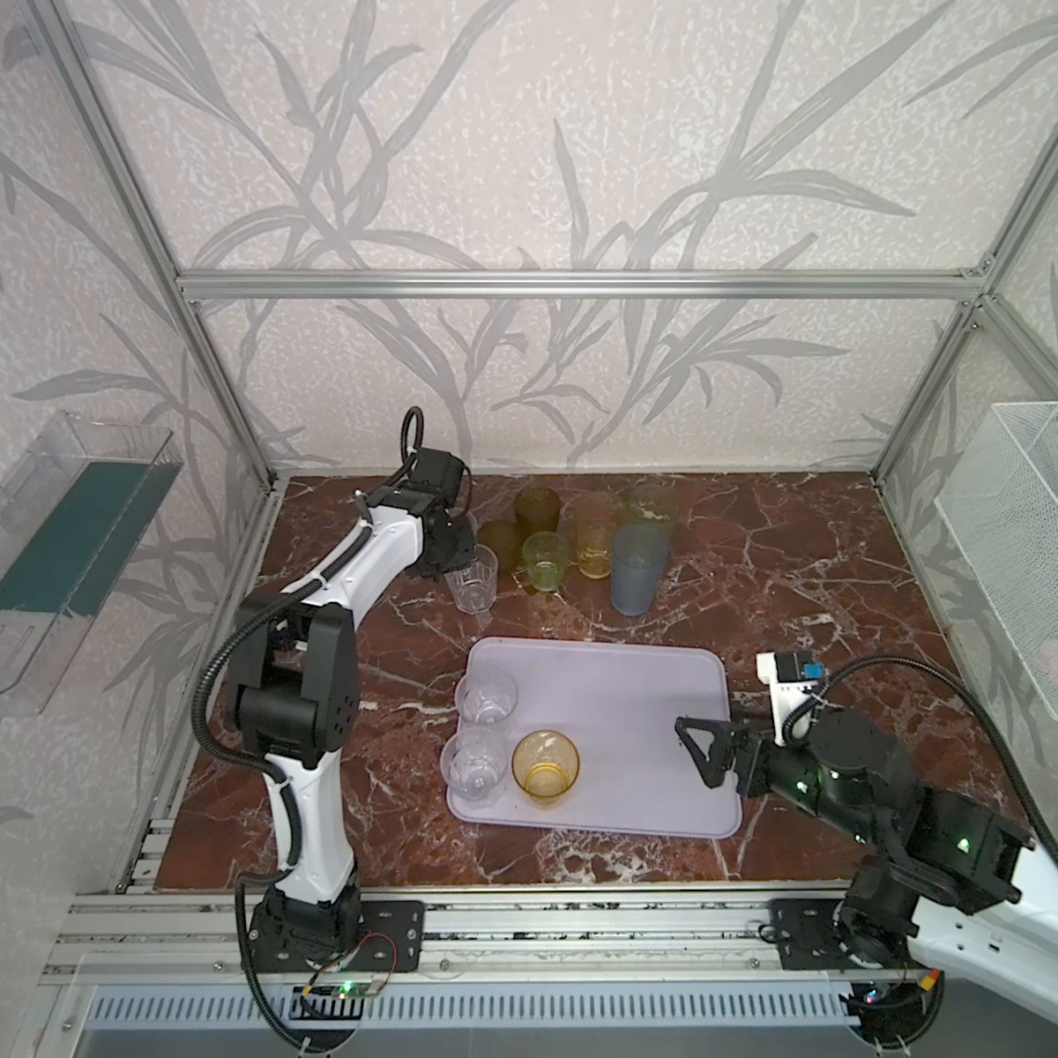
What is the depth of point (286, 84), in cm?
78.7
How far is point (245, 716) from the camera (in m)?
0.535
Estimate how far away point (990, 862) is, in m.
0.509
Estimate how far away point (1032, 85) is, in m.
0.794
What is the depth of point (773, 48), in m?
0.766
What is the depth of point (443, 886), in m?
0.799
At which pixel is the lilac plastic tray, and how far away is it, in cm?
(622, 705), 96.7 cm
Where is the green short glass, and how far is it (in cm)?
(547, 553), 107.2 cm
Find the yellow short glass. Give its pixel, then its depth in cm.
(547, 763), 86.9 cm
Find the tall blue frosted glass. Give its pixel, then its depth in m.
(641, 548), 1.035 m
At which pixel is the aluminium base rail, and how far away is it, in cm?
(101, 935), 76.6 cm
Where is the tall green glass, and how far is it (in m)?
(653, 494), 1.270 m
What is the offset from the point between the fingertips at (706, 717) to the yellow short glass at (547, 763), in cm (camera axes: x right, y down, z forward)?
-18.1, 10.0, 13.3
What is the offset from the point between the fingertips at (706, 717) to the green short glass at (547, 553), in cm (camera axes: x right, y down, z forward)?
-18.1, -17.4, 33.6
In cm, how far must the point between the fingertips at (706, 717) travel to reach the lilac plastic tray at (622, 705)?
24.5
